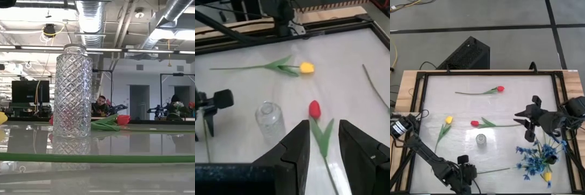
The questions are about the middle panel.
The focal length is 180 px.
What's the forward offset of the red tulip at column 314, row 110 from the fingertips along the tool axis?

0.321 m

